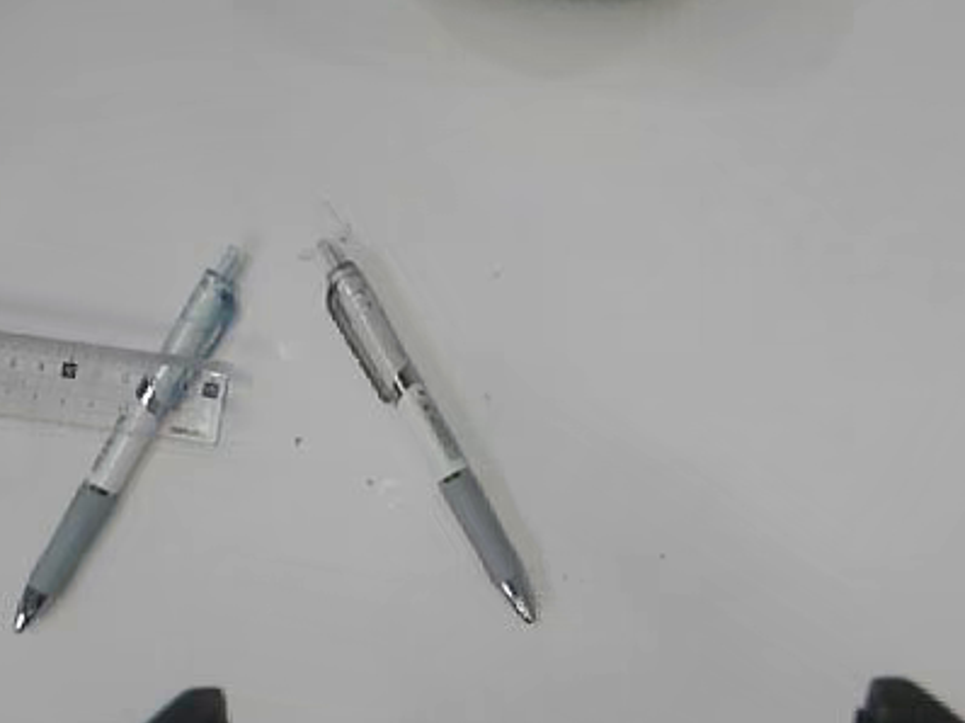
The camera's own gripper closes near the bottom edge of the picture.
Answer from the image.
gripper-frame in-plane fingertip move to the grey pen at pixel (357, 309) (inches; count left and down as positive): (2.2, 1.8)
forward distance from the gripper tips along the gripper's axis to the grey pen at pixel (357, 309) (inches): 11.6
